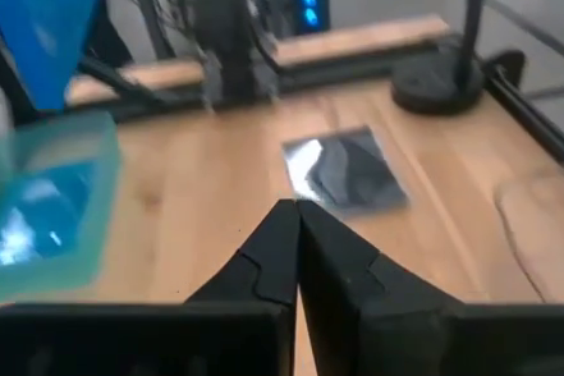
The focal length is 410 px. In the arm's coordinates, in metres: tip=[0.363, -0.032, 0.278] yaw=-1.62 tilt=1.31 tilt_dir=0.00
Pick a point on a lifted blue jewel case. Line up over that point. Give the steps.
Lifted blue jewel case: pixel (31, 1)
Spot straight below the gripper: below the picture
Gap right in the picture ≈ -0.096 m
Gap up in the picture ≈ 0.090 m
Picture right, in the arm's axes = (cos(yaw), sin(yaw)) = (cos(-1.62), sin(-1.62)) = (-0.049, -0.999)
Picture up, in the arm's axes = (-sin(yaw), cos(yaw)) = (0.999, -0.049)
Move = gap right × picture right + gap up × picture up = -0.096 × (-0.049, -0.999) + 0.090 × (0.999, -0.049) = (0.095, 0.091) m
Goal = tip + move = (0.363, -0.032) + (0.095, 0.091) = (0.458, 0.059) m
Length of the move = √(0.095² + 0.091²) = 0.132 m
Lined up already (within 0.02 m)? 0.132 ≥ 0.02, so no
